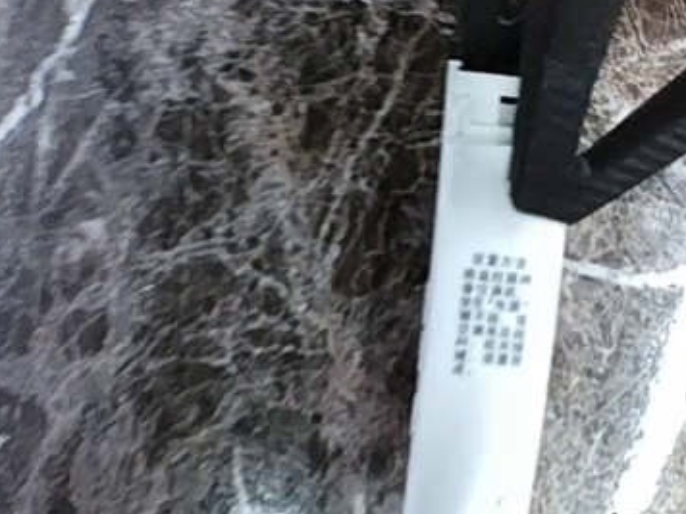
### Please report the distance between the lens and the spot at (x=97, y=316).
Somewhere near 0.18 m.

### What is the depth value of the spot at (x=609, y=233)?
Somewhere near 0.16 m.

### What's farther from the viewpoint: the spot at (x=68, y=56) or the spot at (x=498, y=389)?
The spot at (x=68, y=56) is the more distant one.

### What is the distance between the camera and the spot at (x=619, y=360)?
Maybe 0.16 m.

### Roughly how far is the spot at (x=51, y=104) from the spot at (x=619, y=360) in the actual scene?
I'd say 0.18 m.

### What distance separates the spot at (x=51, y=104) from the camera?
Roughly 0.18 m from the viewpoint.

